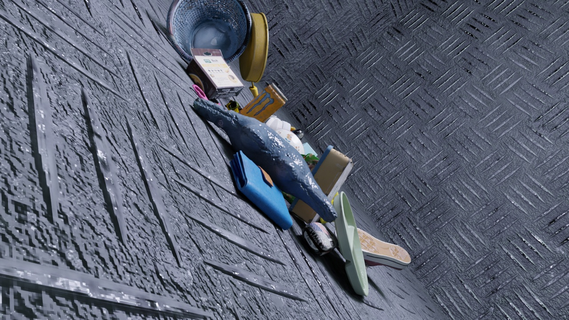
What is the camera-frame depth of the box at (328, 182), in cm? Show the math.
Edge pixels: (342, 153), (301, 219)
Actual span across the view ≈ 17.0 cm
Span in the image = √((342 - 301)² + (219 - 153)²) = 78 px
Focal length ≈ 410 px
Distance from the camera = focal length · actual span / span in the image = 410 · 17.0 / 78 = 89.4 cm
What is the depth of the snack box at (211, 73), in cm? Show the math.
Edge pixels: (193, 48), (226, 97)
Actual span across the view ≈ 15.2 cm
Span in the image = √((226 - 193)² + (97 - 48)²) = 59 px
Distance from the camera = focal length · actual span / span in the image = 410 · 15.2 / 59 = 105.6 cm
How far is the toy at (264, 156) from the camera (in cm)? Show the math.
Edge pixels: (201, 98), (336, 218)
Actual span across the view ≈ 36.3 cm
Span in the image = √((336 - 201)² + (218 - 98)²) = 181 px
Distance from the camera = focal length · actual span / span in the image = 410 · 36.3 / 181 = 82.2 cm
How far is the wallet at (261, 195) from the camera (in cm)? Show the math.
Edge pixels: (229, 163), (292, 220)
Actual span across the view ≈ 14.9 cm
Span in the image = √((292 - 229)² + (220 - 163)²) = 85 px
Distance from the camera = focal length · actual span / span in the image = 410 · 14.9 / 85 = 71.9 cm
